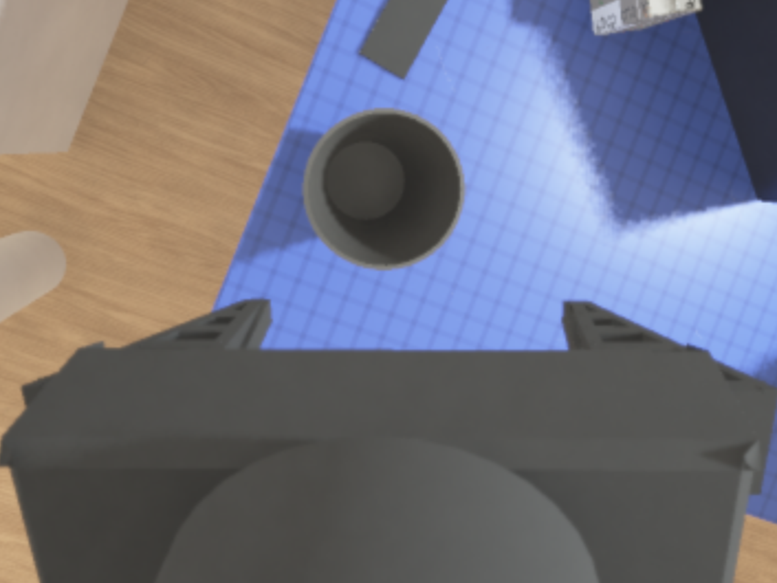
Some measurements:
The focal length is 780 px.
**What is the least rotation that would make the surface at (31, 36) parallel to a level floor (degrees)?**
90

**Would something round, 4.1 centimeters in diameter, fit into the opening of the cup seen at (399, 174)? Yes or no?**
yes

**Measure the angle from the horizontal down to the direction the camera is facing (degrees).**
77

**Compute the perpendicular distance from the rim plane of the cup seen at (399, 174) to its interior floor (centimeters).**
8.7

